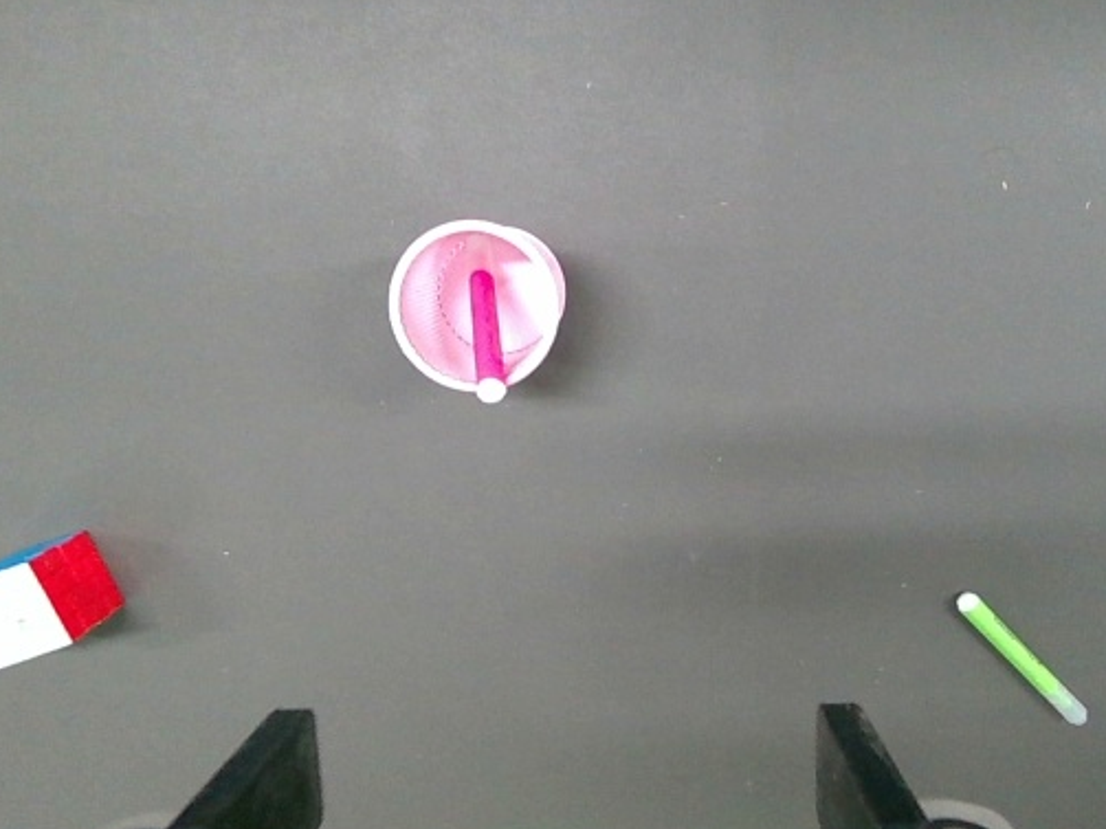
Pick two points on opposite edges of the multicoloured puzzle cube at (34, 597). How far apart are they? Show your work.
Real span ≈ 6.6 cm
Endpoints: (12, 555), (60, 647)
Span in the image = √((60 - 12)² + (647 - 555)²) = 104 px
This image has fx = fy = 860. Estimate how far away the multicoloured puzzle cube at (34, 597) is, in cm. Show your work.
Depth = focal length × real span / span in the image = 860 × 6.6 / 104 = 54.6 cm
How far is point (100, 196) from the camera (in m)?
0.531
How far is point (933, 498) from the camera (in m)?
0.576
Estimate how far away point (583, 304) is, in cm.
54.6
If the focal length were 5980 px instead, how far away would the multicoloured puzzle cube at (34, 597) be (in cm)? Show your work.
Depth = focal length × real span / span in the image = 5980 × 6.6 / 104 = 379.5 cm
